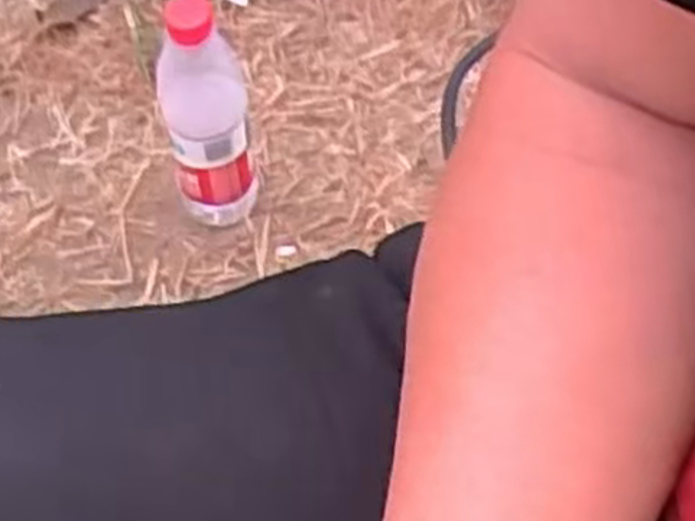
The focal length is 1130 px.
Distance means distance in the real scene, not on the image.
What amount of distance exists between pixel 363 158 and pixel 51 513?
2.263 ft

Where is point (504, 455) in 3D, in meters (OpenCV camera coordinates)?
(0.039, 0.049, 0.285)

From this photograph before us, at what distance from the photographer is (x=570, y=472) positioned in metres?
0.285

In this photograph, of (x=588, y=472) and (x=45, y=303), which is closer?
(x=588, y=472)

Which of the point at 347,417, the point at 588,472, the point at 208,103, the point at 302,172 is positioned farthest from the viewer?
the point at 302,172

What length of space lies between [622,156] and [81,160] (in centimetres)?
74.0

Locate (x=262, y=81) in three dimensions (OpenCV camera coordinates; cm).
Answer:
(-7.6, -15.9, 99.9)

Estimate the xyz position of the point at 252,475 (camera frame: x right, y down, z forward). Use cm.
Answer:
(-2.7, 6.0, 31.5)

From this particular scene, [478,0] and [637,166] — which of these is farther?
[478,0]

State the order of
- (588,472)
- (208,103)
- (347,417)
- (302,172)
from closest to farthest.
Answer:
(588,472), (347,417), (208,103), (302,172)

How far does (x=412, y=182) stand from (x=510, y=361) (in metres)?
0.659

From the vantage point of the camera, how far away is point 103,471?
11.95 inches

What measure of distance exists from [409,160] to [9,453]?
69.3 cm

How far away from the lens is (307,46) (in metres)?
1.021

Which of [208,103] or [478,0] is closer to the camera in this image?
[208,103]

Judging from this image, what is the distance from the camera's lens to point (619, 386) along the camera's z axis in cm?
29.2

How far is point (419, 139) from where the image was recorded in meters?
0.970

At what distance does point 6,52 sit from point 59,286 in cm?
25.9

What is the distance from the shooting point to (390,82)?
0.994 m

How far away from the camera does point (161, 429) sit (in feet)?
1.032

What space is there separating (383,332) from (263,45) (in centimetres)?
71.2

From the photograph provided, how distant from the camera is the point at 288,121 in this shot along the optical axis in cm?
98.0

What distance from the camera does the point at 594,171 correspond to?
31.1 centimetres
